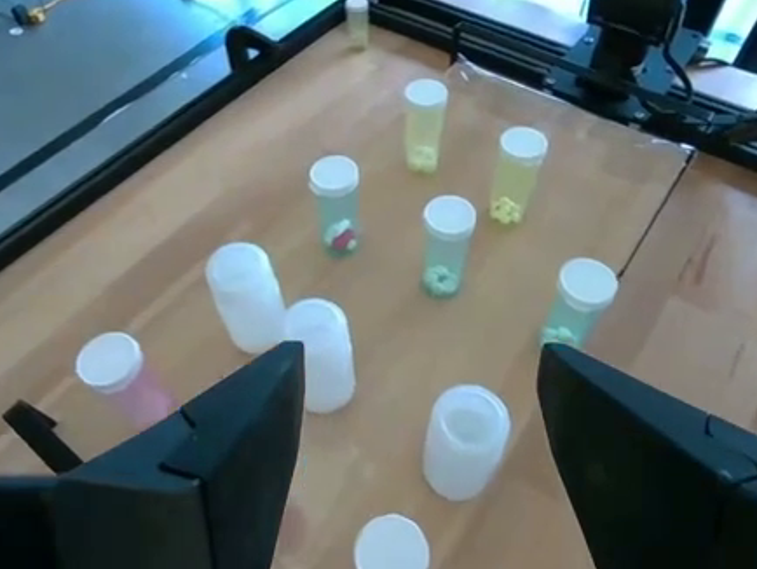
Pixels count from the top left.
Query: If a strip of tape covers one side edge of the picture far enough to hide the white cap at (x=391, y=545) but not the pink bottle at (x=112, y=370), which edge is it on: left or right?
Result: Right.
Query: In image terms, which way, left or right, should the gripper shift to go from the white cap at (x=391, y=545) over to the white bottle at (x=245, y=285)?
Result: Left.
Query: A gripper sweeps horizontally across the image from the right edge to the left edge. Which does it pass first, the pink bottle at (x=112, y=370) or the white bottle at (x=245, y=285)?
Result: The white bottle.
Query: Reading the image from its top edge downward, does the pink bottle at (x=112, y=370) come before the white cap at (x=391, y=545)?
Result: Yes.
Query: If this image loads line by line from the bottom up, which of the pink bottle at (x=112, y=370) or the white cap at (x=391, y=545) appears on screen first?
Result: The white cap.
